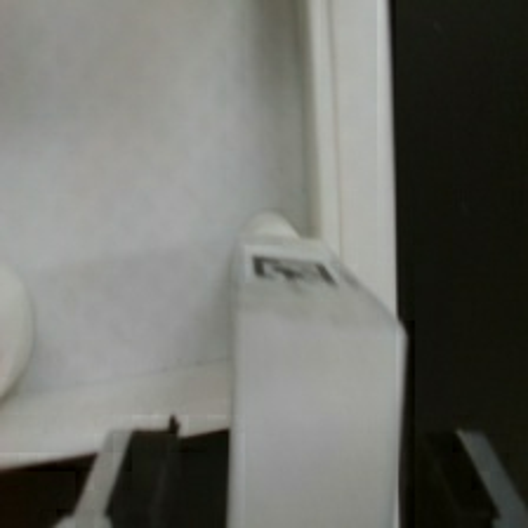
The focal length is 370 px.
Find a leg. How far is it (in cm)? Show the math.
Pixel: (319, 378)
Edge pixels: (232, 370), (404, 373)
Apparent size = sqrt((404 - 232)^2 + (373 - 370)^2) = 172 px
True size ≈ 3.5 cm
Depth = focal length * true size / apparent size = 370 * 3.5 / 172 = 7.5 cm
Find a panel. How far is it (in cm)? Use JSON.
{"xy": [142, 189], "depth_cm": 15.3}
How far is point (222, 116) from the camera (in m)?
0.15
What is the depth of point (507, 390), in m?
0.19
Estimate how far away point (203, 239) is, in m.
0.16
